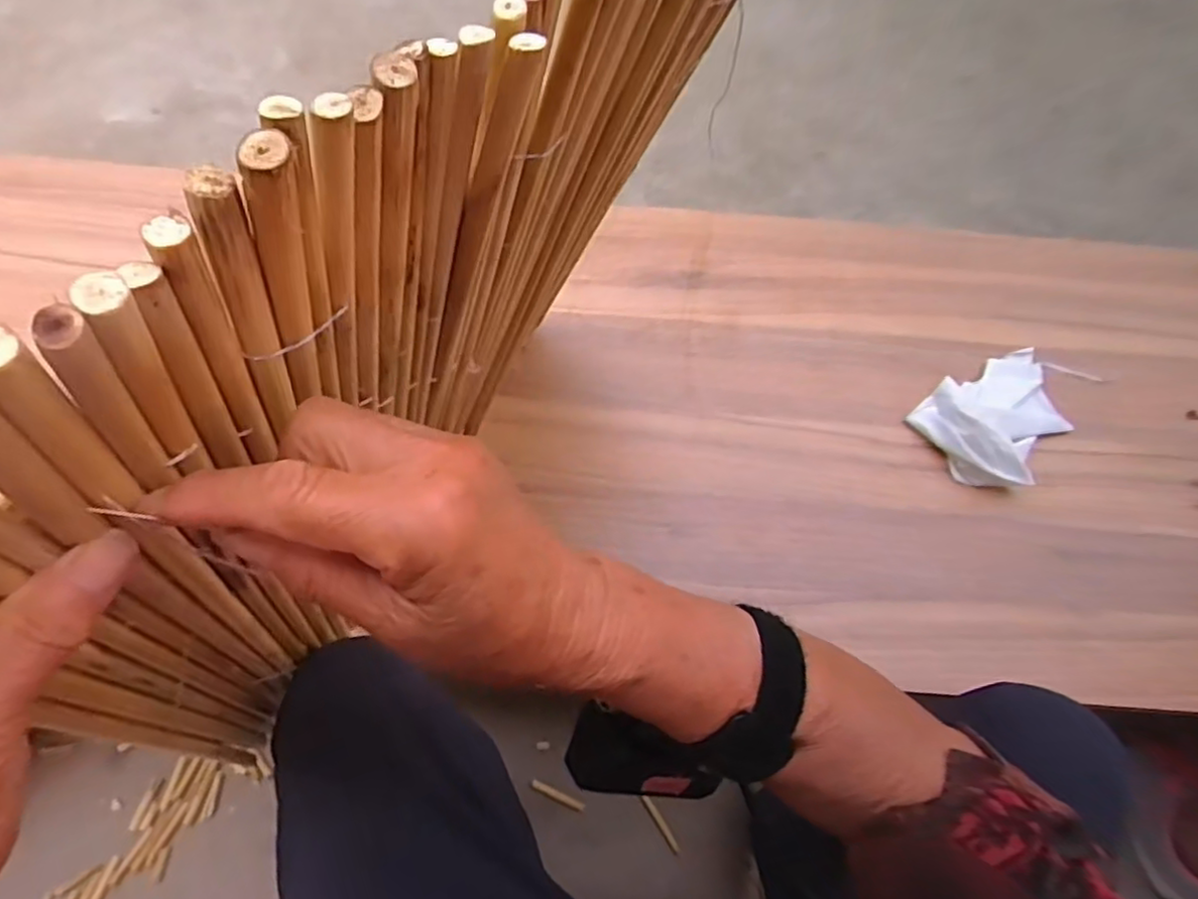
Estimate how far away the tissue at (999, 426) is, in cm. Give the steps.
Opposite edges: (911, 427), (1040, 362)
True span ~ 13.7 cm
Span in pixels = sqrt((1040 - 911)**2 + (427 - 362)**2) = 144 px
Focal length ~ 670 px
Distance from the camera = focal length * true span / span in pixels = 670 * 13.7 / 144 = 63.7 cm
